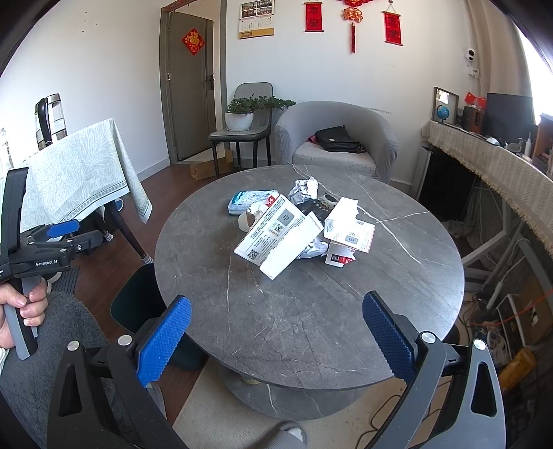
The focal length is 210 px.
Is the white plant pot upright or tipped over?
Upright
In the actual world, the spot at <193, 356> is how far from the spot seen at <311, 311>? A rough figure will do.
about 58cm
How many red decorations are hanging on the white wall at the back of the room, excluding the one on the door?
Three
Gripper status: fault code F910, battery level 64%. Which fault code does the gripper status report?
The reported fault code is F910.
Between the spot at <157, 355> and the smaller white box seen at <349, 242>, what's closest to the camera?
the spot at <157, 355>
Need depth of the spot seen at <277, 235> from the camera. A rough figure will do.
about 21cm
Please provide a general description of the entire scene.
The photo shows an indoor room with a round grey table in the centre, on which white boxes and other small packages are gathered in a pile. Behind the table are a grey armchair and a chair holding a potted plant, while a cluttered desk stands along the right side. Black gripper fingers with blue pads are visible at the bottom, and a person's hand holds a similar black device at the left.
